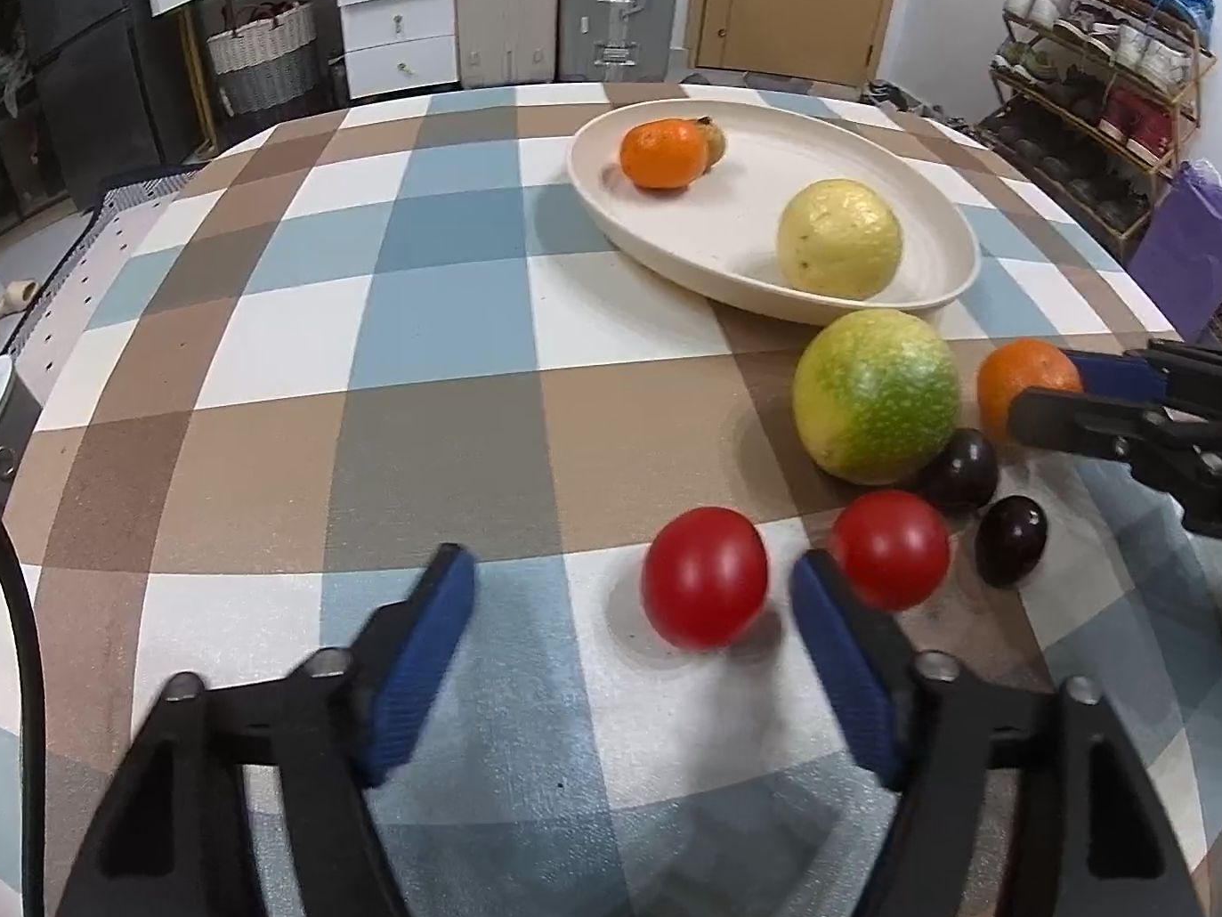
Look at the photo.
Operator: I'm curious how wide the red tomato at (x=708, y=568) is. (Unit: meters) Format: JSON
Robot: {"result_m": 0.030}
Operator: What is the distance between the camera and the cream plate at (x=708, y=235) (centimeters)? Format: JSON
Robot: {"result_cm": 25.3}
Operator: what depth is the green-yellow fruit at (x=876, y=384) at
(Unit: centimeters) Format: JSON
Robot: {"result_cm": 14.0}
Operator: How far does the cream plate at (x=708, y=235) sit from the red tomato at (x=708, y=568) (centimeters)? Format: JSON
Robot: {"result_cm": 18.0}
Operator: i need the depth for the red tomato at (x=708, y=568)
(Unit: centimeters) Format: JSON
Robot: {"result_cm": 12.0}
